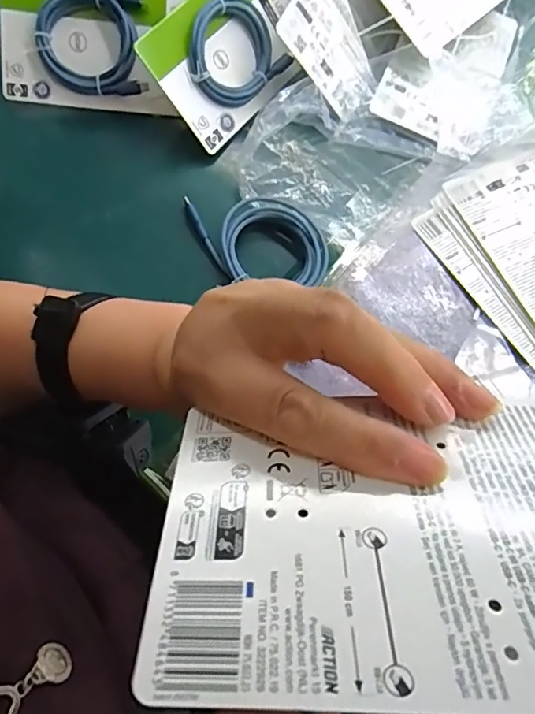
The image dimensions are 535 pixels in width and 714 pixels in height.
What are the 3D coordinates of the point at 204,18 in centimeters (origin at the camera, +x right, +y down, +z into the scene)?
(-5.1, -26.9, 41.8)

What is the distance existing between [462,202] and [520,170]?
0.210 ft

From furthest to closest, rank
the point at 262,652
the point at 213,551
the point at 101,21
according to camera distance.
the point at 101,21 > the point at 213,551 > the point at 262,652

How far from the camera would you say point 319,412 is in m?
0.158

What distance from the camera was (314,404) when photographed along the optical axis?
0.159 metres

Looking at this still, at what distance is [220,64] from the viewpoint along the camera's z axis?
0.447 metres

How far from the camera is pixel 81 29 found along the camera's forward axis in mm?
437

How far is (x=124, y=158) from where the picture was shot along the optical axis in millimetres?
449

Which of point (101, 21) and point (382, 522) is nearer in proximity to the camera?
point (382, 522)

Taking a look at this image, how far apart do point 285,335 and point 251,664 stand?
9.1 centimetres

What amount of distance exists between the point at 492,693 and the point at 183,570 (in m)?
0.075

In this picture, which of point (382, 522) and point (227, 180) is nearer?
point (382, 522)

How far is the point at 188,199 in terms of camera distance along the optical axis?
435 millimetres

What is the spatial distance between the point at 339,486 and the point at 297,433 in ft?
0.066

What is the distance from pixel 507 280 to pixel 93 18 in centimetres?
40.4

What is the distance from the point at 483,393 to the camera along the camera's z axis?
0.574ft

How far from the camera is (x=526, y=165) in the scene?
461 mm

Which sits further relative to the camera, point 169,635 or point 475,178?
point 475,178

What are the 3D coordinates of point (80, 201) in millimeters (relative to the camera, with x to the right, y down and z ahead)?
(-161, -133, 443)

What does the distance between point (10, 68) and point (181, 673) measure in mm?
493

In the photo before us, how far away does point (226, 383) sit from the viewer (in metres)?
0.170

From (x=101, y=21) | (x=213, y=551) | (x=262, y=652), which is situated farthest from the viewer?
(x=101, y=21)

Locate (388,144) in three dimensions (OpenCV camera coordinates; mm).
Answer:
(102, -179, 450)
